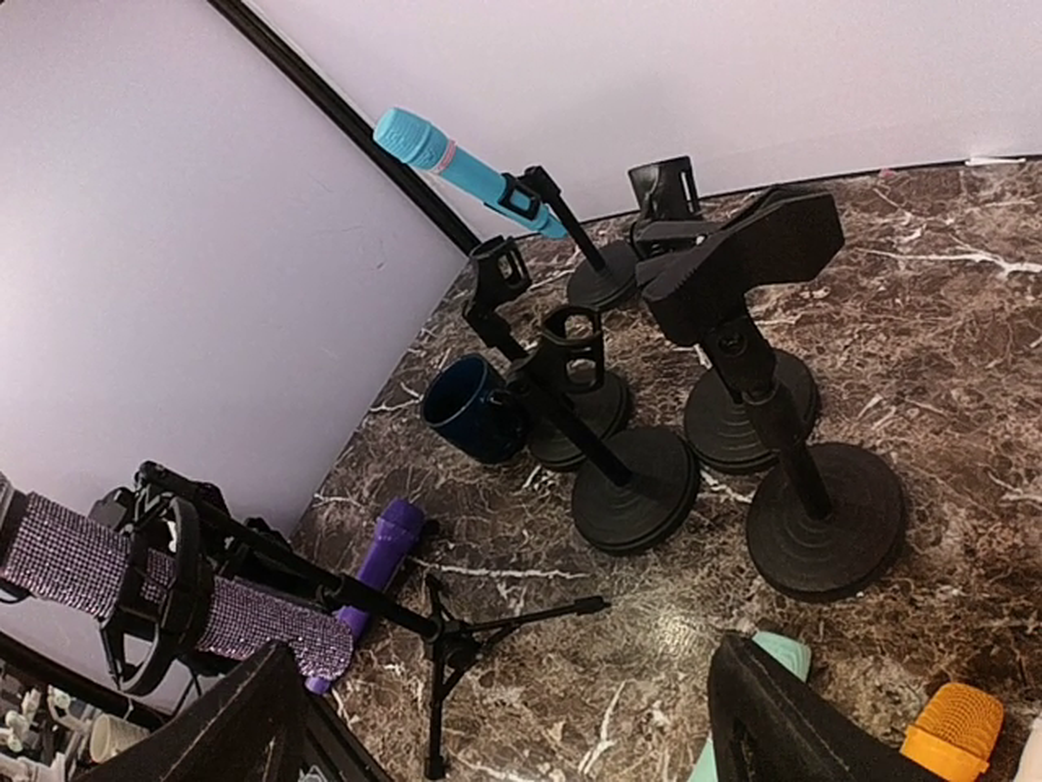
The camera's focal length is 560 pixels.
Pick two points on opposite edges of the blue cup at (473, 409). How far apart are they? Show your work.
Physical size ≈ 11.6 cm
Endpoints: (439, 375), (516, 452)
Size in pixels = sqrt((516 - 439)^2 + (452 - 375)^2) = 109 px
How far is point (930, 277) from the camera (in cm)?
35.4
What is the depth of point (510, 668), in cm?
40.8
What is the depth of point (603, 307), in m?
0.61
